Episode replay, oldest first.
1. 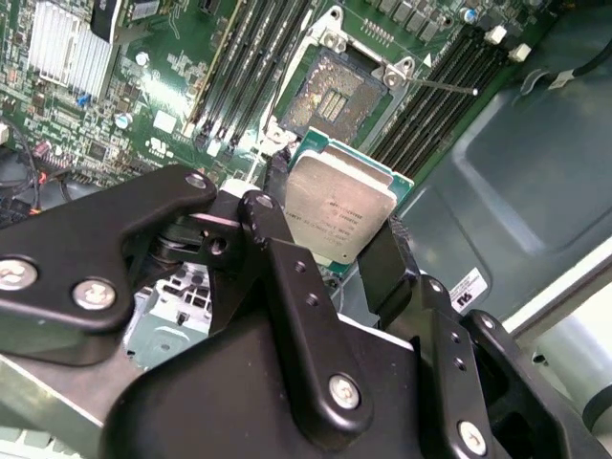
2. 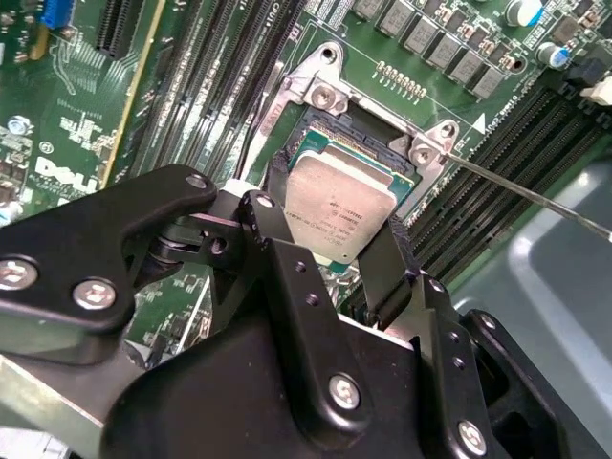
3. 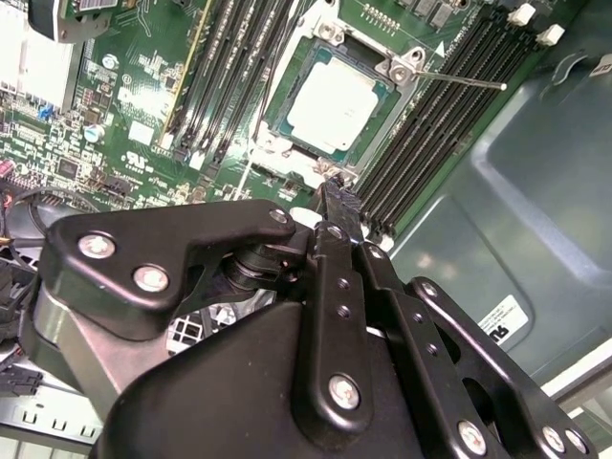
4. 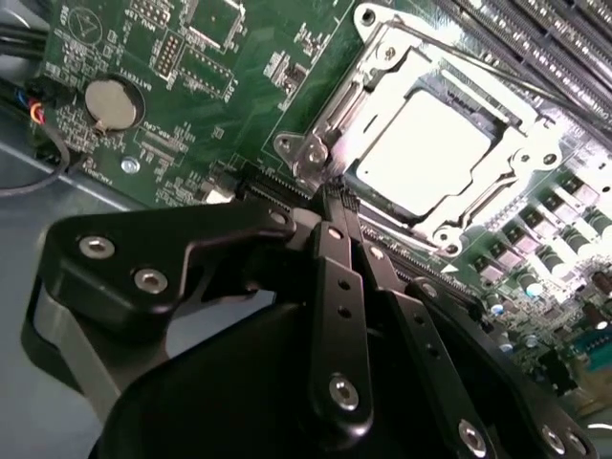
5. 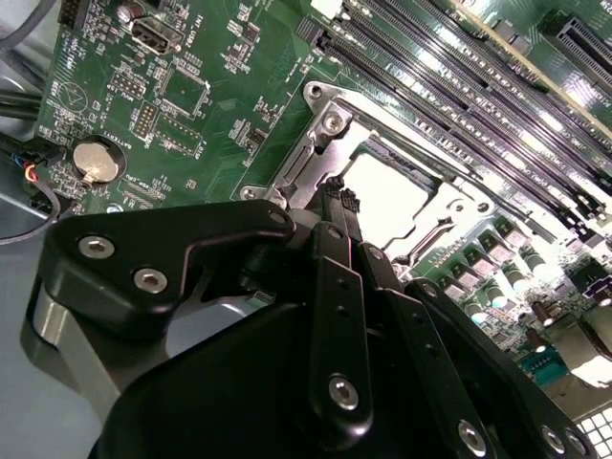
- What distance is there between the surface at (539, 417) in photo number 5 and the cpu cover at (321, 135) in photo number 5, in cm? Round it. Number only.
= 12
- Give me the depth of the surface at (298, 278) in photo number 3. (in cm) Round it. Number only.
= 11
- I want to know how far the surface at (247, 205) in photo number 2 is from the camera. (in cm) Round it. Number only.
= 11
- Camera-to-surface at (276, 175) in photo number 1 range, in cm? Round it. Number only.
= 14
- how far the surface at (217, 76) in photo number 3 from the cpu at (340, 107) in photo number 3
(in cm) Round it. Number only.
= 7
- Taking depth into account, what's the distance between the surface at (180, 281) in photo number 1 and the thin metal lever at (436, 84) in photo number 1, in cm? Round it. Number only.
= 26
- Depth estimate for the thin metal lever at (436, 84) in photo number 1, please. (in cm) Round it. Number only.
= 24
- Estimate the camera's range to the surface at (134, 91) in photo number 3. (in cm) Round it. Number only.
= 22
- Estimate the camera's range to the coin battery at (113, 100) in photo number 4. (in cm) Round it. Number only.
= 15
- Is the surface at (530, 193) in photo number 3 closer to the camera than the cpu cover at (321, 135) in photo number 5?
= Nope.
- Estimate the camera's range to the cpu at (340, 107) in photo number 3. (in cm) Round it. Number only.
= 22
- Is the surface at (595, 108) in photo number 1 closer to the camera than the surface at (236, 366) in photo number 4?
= Nope.
